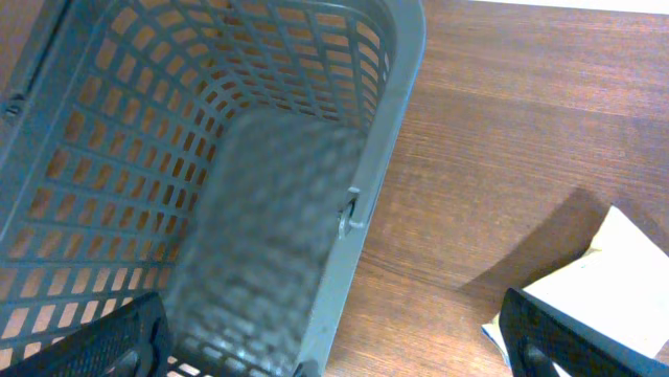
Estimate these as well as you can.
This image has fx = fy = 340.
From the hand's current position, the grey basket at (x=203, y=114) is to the left.
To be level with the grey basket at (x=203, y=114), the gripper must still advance 38.4cm.
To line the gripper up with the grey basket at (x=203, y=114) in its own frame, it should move 17.8cm left and 3.9cm down.
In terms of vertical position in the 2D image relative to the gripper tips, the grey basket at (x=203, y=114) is further up.
